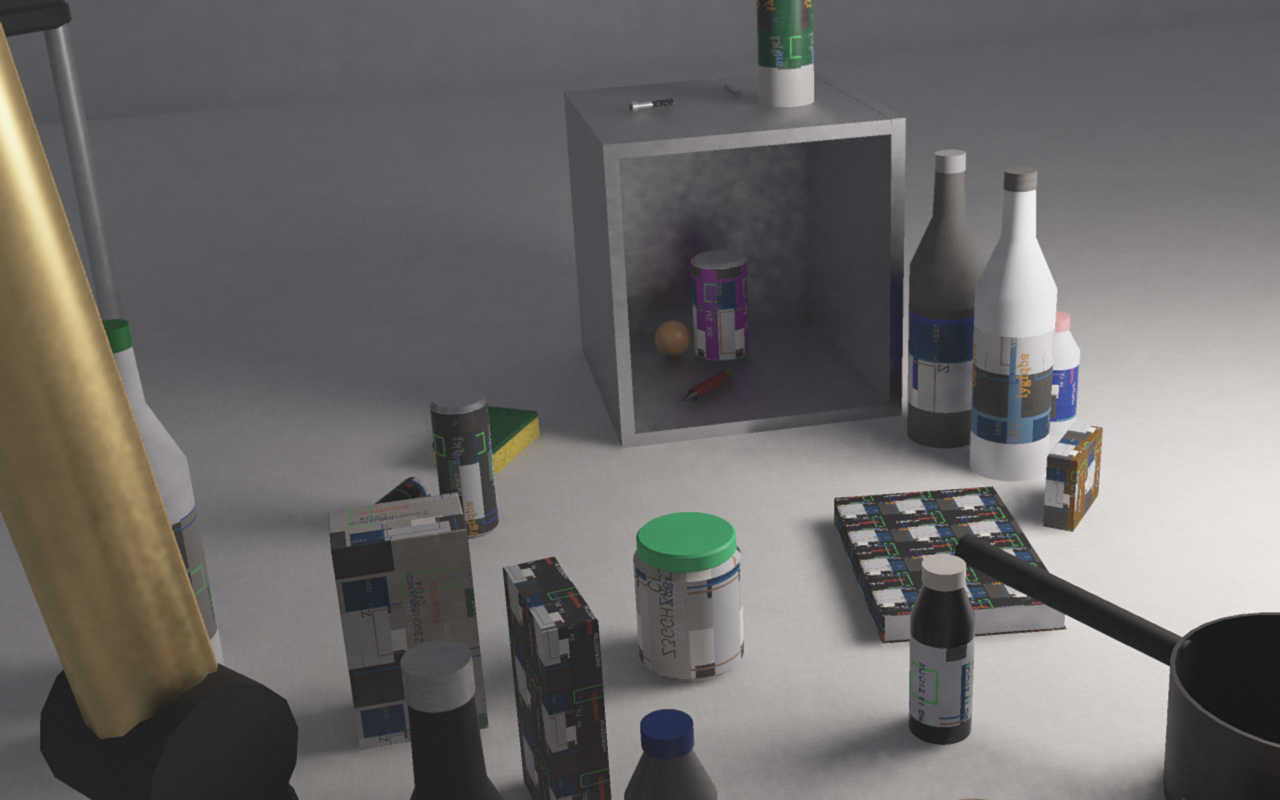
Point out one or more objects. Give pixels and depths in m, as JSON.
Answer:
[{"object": "book", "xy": [923, 530], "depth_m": 1.309}, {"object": "marker", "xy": [709, 385], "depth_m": 1.664}]

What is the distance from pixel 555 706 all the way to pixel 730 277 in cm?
88.3

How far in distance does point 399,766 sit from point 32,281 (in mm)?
468

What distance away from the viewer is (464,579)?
3.469ft

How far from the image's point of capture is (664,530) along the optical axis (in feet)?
3.77

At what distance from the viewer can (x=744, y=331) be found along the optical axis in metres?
1.76

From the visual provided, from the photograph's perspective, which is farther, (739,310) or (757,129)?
(739,310)

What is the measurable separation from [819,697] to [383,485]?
58.4 cm

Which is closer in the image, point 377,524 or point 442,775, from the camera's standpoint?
point 442,775

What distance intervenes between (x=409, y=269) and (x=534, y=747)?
1372 millimetres

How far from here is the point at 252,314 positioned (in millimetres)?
2087

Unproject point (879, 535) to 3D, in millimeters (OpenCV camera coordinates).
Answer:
(211, 119, 1305)

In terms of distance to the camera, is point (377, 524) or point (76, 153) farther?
point (76, 153)

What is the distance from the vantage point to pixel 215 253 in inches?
94.56

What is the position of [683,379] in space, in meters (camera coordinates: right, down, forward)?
(0.050, -0.024, 1.717)

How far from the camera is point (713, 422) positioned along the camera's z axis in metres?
1.59

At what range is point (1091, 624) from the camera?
1.02 metres

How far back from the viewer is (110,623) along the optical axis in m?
0.85
